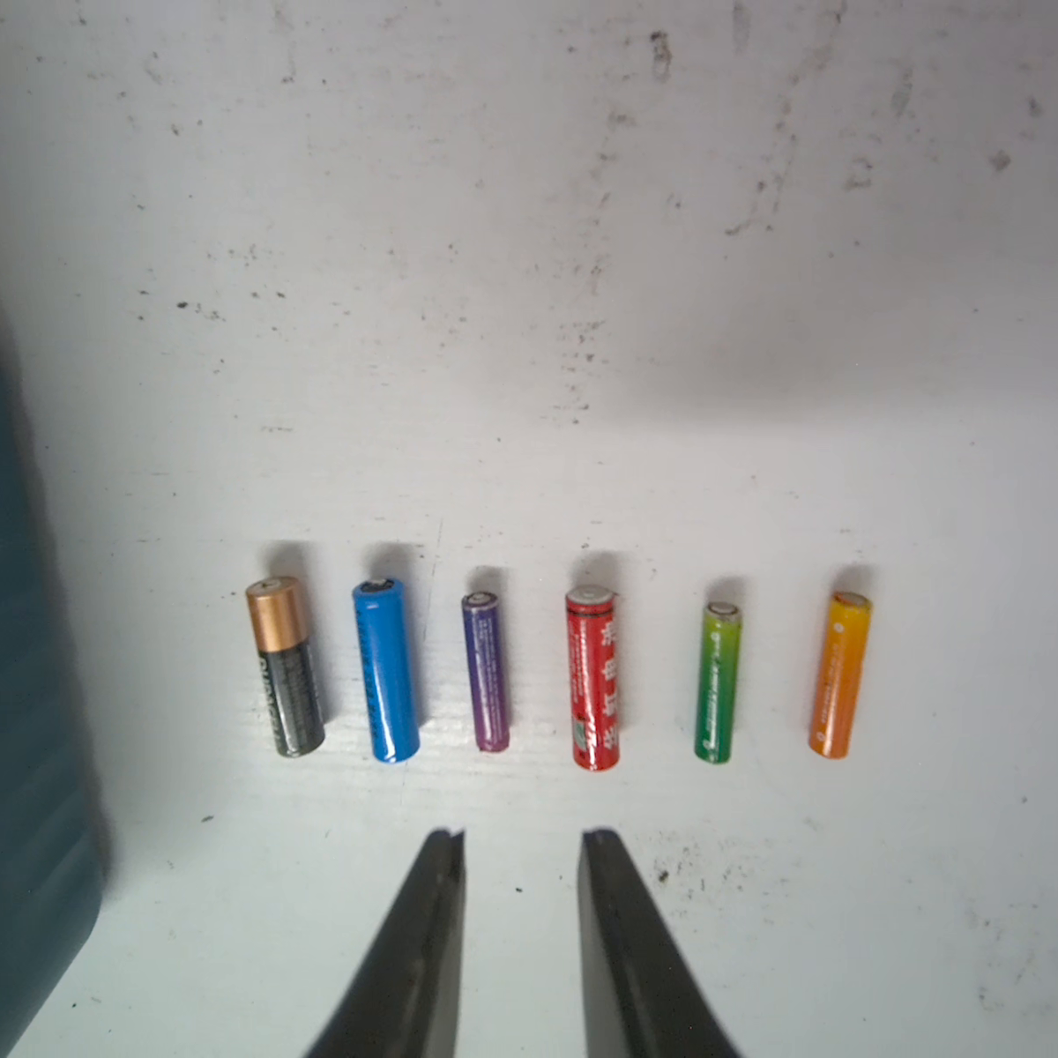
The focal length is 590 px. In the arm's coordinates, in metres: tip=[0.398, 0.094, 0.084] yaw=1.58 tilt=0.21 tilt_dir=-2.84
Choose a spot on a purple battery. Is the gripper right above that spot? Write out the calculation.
Purple battery: at (480, 604)
Spot straight below the gripper: (525, 640)
Error right in the picture ≈ -0.012 m
Error up in the picture ≈ 0.013 m
Picture right, in the arm's axes = (cos(yaw), sin(yaw)) = (cos(1.58), sin(1.58)) = (-0.009, 1.000)
Picture up, in the arm's axes = (-sin(yaw), cos(yaw)) = (-1.000, -0.009)
Move = error right · picture right + error up · picture up = -0.012 · (-0.009, 1.000) + 0.013 · (-1.000, -0.009) = (-0.013, -0.012) m
New position = tip + move = (0.398, 0.094) + (-0.013, -0.012) = (0.385, 0.082) m
Length of the move = √((-0.013)² + (-0.012)²) = 0.018 m
Lined up (within 0.02 m)? 0.018 < 0.02, so yes
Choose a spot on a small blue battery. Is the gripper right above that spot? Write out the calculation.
Small blue battery: at (379, 597)
Spot straight below the gripper: (525, 640)
Error right in the picture ≈ -0.039 m
Error up in the picture ≈ 0.015 m
Picture right, in the arm's axes = (cos(yaw), sin(yaw)) = (cos(1.58), sin(1.58)) = (-0.009, 1.000)
Picture up, in the arm's axes = (-sin(yaw), cos(yaw)) = (-1.000, -0.009)
Move = error right · picture right + error up · picture up = -0.039 · (-0.009, 1.000) + 0.015 · (-1.000, -0.009) = (-0.015, -0.039) m
New position = tip + move = (0.398, 0.094) + (-0.015, -0.039) = (0.383, 0.055) m
Length of the move = √((-0.015)² + (-0.039)²) = 0.042 m
Lined up (within 0.02 m)? 0.042 ≥ 0.02, so no
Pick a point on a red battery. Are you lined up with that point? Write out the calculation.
Red battery: at (591, 604)
Spot straight below the gripper: (525, 640)
Error right in the picture ≈ 0.017 m
Error up in the picture ≈ 0.016 m
Picture right, in the arm's axes = (cos(yaw), sin(yaw)) = (cos(1.58), sin(1.58)) = (-0.009, 1.000)
Picture up, in the arm's axes = (-sin(yaw), cos(yaw)) = (-1.000, -0.009)
Move = error right · picture right + error up · picture up = 0.017 · (-0.009, 1.000) + 0.016 · (-1.000, -0.009) = (-0.016, 0.017) m
New position = tip + move = (0.398, 0.094) + (-0.016, 0.017) = (0.382, 0.111) m
Length of the move = √((-0.016)² + 0.017²) = 0.023 m
Lined up (within 0.02 m)? 0.023 ≥ 0.02, so no
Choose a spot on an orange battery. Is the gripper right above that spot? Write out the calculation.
Orange battery: at (850, 607)
Spot straight below the gripper: (525, 640)
Error right in the picture ≈ 0.085 m
Error up in the picture ≈ 0.015 m
Picture right, in the arm's axes = (cos(yaw), sin(yaw)) = (cos(1.58), sin(1.58)) = (-0.009, 1.000)
Picture up, in the arm's axes = (-sin(yaw), cos(yaw)) = (-1.000, -0.009)
Move = error right · picture right + error up · picture up = 0.085 · (-0.009, 1.000) + 0.015 · (-1.000, -0.009) = (-0.016, 0.085) m
New position = tip + move = (0.398, 0.094) + (-0.016, 0.085) = (0.382, 0.179) m
Length of the move = √((-0.016)² + 0.085²) = 0.086 m
Lined up (within 0.02 m)? 0.086 ≥ 0.02, so no
